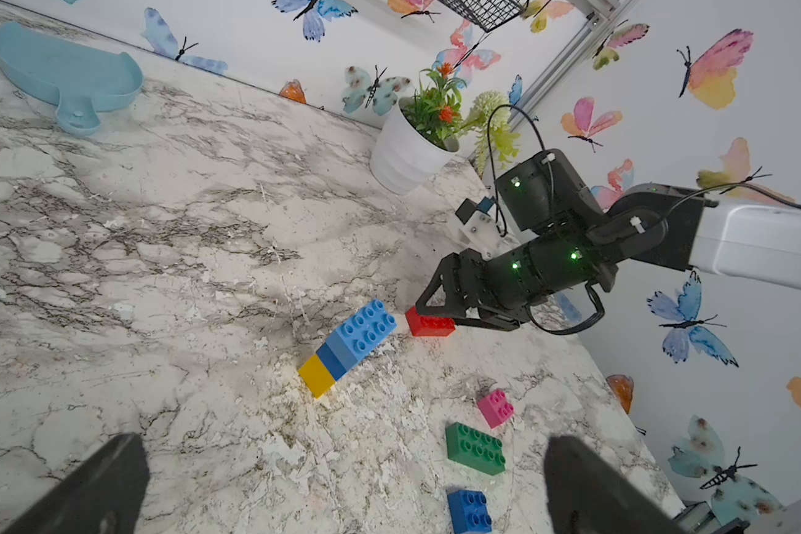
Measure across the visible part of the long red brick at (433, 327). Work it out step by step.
Real size ≈ 6.3 cm
Edge pixels: (407, 320), (452, 333)
Apparent size = √((452 − 407)² + (333 − 320)²) = 47 px
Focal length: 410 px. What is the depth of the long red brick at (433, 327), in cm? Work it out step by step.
Depth = focal length × real size / apparent size = 410 × 6.3 / 47 = 55.0 cm
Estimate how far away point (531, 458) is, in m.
0.502
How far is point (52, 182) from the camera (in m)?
0.397
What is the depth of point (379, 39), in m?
0.751
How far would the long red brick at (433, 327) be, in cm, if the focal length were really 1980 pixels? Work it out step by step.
Depth = focal length × real size / apparent size = 1980 × 6.3 / 47 = 265.4 cm
